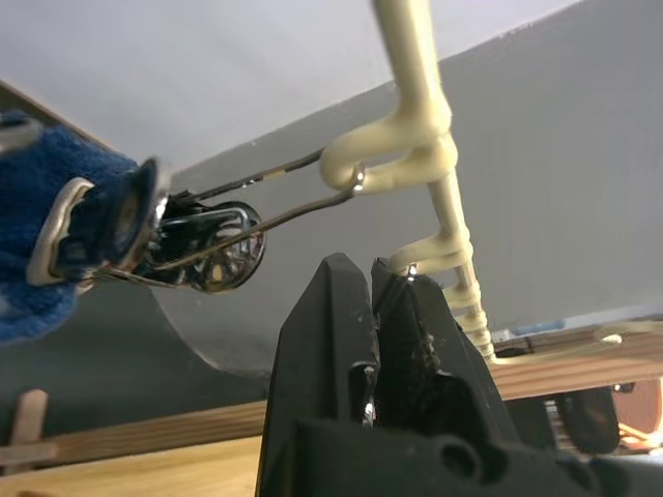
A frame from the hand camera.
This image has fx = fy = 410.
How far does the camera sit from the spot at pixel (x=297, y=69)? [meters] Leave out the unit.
0.704
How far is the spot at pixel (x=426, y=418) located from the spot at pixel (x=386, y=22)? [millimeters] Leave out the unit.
71
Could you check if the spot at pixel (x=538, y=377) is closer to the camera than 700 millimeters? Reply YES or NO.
YES.
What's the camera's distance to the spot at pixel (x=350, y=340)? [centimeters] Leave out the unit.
6.7
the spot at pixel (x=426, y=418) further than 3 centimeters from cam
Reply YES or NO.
YES.
